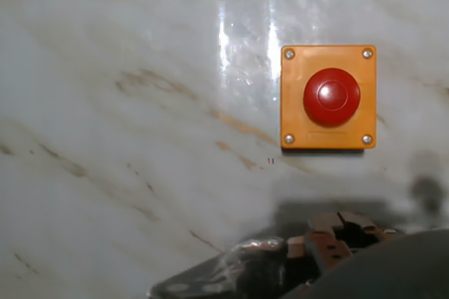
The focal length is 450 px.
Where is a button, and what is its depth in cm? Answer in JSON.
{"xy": [332, 90], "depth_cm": 32.1}
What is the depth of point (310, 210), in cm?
40.6
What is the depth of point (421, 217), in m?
0.402
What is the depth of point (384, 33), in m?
0.402
